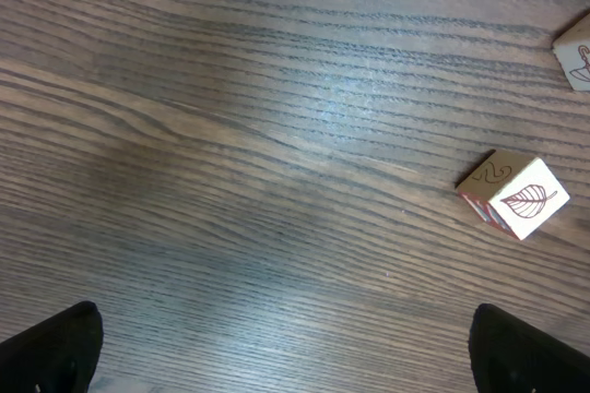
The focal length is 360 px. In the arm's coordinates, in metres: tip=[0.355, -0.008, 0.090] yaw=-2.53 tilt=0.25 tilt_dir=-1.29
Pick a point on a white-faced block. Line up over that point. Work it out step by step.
White-faced block: at (514, 192)
Spot straight below the gripper: (264, 220)
Gap right in the picture ≈ 0.116 m
Gap up in the picture ≈ 0.020 m
Picture right, in the arm's axes = (cos(yaw), sin(yaw)) = (cos(-2.53), sin(-2.53)) = (-0.819, -0.574)
Picture up, in the arm's axes = (-sin(yaw), cos(yaw)) = (0.574, -0.819)
Move = gap right · picture right + gap up · picture up = 0.116 · (-0.819, -0.574) + 0.020 · (0.574, -0.819) = (-0.084, -0.083) m
Target = tip + move = (0.355, -0.008) + (-0.084, -0.083) = (0.271, -0.091) m
Distance to move = √((-0.084)² + (-0.083)²) = 0.118 m
Already lined up (within 0.02 m)? 0.118 ≥ 0.02, so no
